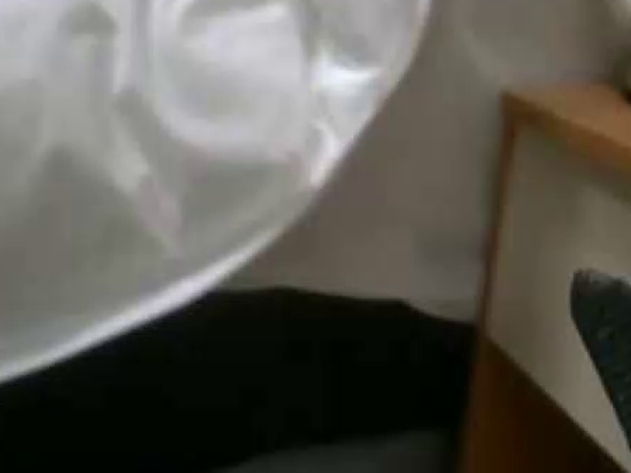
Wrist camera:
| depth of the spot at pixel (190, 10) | 445 mm |
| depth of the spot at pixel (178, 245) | 454 mm |
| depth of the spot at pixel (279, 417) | 647 mm |
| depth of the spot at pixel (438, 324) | 677 mm |
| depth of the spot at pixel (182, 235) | 453 mm |
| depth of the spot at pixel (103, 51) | 426 mm |
